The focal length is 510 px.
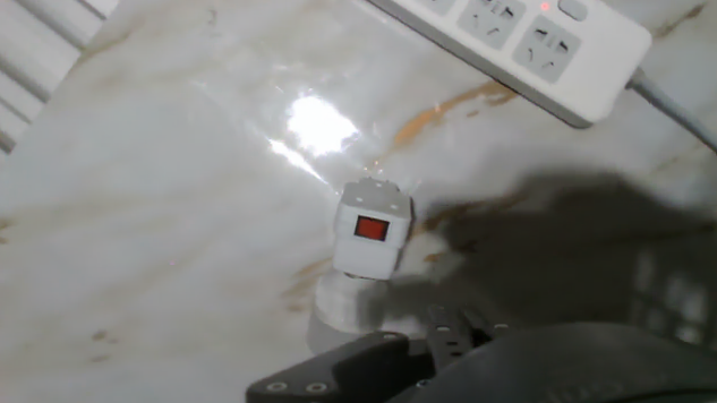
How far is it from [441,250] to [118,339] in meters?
0.243

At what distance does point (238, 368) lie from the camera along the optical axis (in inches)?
14.78

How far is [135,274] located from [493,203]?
26.3 centimetres

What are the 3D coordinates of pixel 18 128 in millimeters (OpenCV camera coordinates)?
(-242, -52, 370)

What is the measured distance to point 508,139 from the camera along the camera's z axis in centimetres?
36.4

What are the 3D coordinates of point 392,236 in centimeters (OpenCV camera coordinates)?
(2.0, 2.0, 29.7)

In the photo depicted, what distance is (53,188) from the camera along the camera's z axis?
371 millimetres

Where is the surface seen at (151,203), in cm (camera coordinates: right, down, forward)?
(-14.8, 0.1, 37.0)

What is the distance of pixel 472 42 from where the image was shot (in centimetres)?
33.1

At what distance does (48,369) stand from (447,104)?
348 millimetres

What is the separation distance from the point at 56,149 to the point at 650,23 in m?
0.429

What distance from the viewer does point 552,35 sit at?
32.9cm

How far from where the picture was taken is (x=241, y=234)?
370 mm

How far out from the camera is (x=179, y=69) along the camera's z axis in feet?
1.200

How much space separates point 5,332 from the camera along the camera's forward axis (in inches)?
14.81

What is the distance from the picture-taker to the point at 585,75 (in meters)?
0.330

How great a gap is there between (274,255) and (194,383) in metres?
0.111

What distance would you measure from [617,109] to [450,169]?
0.125 m
